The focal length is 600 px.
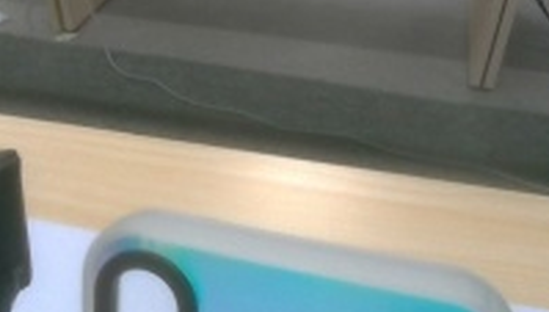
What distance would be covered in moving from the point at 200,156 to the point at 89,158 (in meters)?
0.067

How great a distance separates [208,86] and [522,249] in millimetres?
1297

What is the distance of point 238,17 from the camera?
1.852 metres

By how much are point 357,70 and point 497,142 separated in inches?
15.94

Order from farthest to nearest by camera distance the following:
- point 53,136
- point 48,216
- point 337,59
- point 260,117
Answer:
point 337,59 → point 260,117 → point 53,136 → point 48,216

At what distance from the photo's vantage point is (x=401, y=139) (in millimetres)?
1503

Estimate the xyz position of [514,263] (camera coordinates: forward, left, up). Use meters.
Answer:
(0.293, -0.114, -0.051)

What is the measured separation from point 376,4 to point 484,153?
0.695m

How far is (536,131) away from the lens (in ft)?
4.863

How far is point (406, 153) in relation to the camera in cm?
146.5

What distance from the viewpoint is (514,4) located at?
4.795ft

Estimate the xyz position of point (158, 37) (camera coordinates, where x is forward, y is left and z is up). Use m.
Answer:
(1.745, 0.343, 0.350)

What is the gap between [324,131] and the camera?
4.902ft

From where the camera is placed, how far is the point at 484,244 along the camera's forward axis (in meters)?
0.304

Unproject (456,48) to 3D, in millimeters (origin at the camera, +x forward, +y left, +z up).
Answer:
(1749, -525, 312)

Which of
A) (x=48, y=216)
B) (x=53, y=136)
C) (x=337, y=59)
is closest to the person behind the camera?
(x=48, y=216)

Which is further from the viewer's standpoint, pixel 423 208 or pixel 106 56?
pixel 106 56

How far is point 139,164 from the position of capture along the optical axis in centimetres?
35.7

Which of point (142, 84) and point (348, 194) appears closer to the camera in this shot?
point (348, 194)

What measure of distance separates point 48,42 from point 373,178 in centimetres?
155.6

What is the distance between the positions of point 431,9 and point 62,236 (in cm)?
182.3

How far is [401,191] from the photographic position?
33.7cm

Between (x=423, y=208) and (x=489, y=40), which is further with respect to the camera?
(x=489, y=40)
